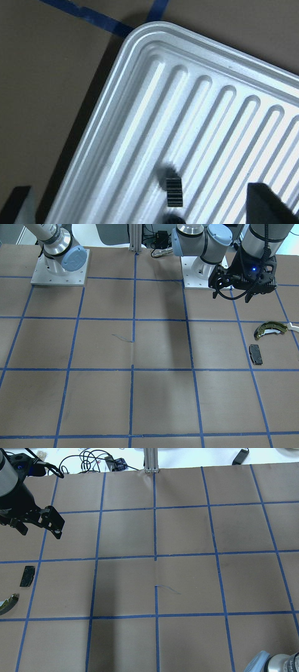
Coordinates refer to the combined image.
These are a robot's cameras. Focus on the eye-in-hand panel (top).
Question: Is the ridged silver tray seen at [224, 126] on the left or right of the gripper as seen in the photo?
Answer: Right

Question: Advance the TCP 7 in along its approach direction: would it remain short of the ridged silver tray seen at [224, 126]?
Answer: No

